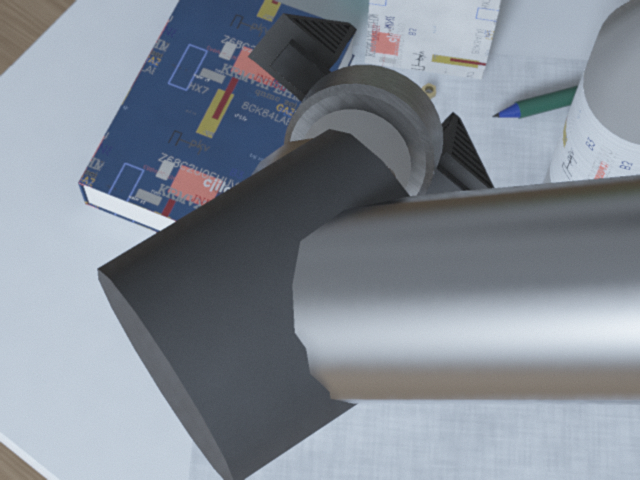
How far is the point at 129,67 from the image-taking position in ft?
3.045

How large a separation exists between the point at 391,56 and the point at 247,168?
13.9 centimetres

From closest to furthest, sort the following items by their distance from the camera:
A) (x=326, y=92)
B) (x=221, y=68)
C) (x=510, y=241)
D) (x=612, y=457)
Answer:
(x=510, y=241) < (x=326, y=92) < (x=612, y=457) < (x=221, y=68)

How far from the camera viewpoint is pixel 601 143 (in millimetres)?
756

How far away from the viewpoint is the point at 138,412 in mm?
827

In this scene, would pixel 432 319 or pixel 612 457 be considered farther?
pixel 612 457

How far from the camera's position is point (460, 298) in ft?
1.236

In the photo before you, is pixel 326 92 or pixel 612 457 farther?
pixel 612 457

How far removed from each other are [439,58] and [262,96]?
5.01 inches

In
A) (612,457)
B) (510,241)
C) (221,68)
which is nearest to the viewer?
(510,241)

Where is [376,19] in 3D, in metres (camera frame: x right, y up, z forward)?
(0.038, 0.147, 0.879)

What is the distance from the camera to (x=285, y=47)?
57.4cm

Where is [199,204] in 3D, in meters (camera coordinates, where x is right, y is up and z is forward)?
(-0.077, 0.023, 0.849)

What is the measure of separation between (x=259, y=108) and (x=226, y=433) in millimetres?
494

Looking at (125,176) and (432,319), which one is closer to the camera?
(432,319)

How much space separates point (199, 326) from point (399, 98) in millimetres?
178

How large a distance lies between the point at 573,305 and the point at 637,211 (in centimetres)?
3.1

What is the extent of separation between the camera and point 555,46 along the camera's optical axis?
0.939m

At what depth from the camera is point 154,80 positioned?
88.6 centimetres

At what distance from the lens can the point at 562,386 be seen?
14.71 inches

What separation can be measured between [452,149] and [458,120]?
4.9 cm

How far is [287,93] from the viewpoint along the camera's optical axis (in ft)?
2.896

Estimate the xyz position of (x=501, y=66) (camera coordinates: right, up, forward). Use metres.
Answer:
(0.128, 0.122, 0.932)
